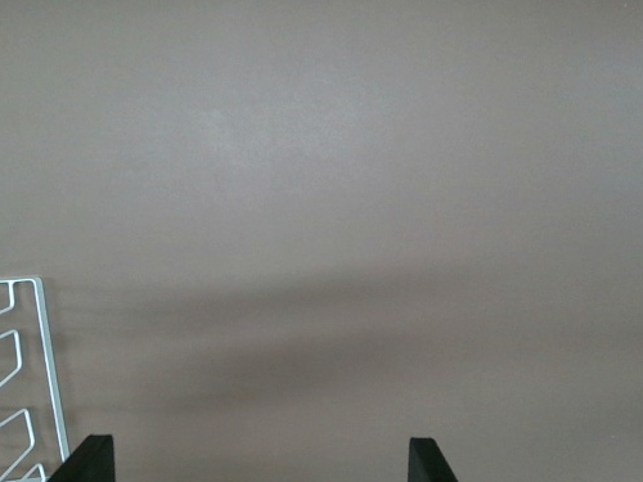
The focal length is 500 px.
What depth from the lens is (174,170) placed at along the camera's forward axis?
50.8 centimetres

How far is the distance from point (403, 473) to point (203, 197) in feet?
1.247

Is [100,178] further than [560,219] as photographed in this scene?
No

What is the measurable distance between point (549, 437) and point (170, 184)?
0.507 metres

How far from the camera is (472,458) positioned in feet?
1.858

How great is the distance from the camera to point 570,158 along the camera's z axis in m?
0.542

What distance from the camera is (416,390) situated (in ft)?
1.814

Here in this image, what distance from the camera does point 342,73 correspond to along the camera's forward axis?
513 mm

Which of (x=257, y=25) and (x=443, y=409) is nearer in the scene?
(x=257, y=25)

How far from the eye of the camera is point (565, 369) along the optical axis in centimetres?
56.5

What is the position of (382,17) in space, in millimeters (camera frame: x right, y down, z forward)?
(61, -226, 512)

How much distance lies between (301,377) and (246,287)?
0.382 ft

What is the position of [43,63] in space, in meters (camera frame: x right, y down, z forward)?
(-0.279, -0.178, 0.487)

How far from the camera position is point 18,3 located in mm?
480

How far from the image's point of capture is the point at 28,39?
48.4 centimetres

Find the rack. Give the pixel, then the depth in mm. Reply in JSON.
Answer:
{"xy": [46, 328], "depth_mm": 510}

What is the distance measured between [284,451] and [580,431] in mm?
338
